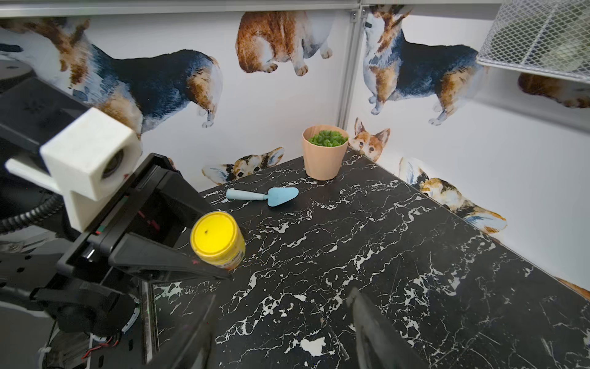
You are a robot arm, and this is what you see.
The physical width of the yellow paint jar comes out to 30mm.
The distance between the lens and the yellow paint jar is 131mm.
